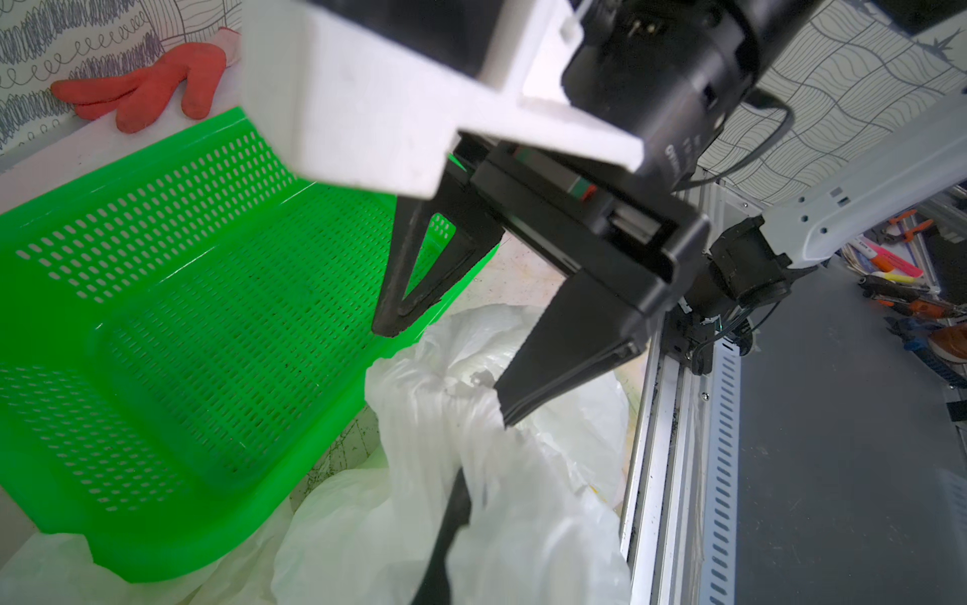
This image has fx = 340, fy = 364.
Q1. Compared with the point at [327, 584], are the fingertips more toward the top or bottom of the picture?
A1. Top

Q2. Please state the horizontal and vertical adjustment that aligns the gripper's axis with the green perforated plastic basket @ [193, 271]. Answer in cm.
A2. Left by 28.1 centimeters, down by 4.6 centimeters

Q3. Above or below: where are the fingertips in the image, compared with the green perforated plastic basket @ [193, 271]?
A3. Below

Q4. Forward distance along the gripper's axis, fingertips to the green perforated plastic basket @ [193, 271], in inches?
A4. 9.7 inches

